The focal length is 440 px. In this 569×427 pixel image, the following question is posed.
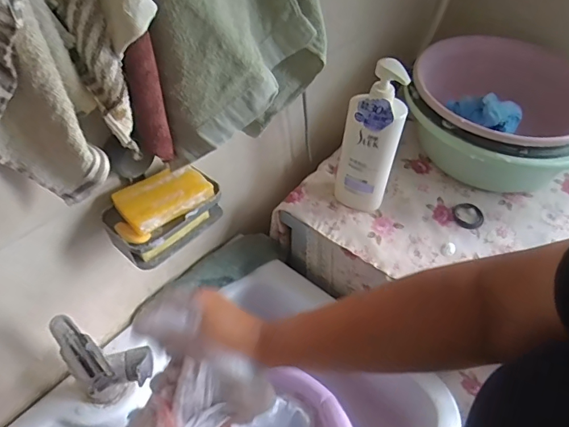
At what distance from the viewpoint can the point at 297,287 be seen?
786mm

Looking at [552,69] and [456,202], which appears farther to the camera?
[552,69]

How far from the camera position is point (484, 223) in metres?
0.752

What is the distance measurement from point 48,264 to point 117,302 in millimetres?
161

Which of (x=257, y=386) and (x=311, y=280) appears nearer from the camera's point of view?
(x=257, y=386)

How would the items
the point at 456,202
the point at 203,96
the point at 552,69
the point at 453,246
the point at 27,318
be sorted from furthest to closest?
the point at 552,69 > the point at 456,202 > the point at 453,246 > the point at 27,318 > the point at 203,96

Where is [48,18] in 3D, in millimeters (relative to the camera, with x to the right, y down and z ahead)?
(-186, -156, 367)

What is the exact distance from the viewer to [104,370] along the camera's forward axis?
1.492 feet

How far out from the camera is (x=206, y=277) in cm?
77.3

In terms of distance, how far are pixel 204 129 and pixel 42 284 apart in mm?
292

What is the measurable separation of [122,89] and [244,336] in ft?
0.819

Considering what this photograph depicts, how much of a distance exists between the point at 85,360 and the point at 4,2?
32.4 centimetres

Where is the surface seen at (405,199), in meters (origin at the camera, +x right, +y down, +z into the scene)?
(0.223, -0.025, 0.787)

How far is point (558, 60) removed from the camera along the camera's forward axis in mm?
873

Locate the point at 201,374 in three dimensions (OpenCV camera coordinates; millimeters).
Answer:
(-68, 135, 383)

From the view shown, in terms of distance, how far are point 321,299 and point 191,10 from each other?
0.522m

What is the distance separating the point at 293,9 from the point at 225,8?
0.078 m

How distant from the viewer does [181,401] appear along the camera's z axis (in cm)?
36.6

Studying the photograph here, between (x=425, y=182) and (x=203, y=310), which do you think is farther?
(x=425, y=182)

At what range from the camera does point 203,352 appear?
390 mm

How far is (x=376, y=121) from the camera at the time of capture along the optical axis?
62.2cm

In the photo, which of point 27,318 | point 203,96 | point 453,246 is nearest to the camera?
point 203,96

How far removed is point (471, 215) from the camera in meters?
0.758
